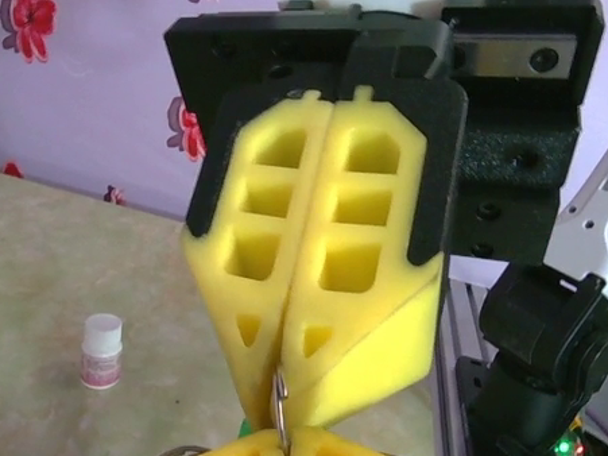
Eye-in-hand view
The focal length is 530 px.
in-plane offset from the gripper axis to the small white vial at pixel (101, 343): left: 0.136 m and down: 0.167 m
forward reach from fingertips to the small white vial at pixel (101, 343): 0.229 m
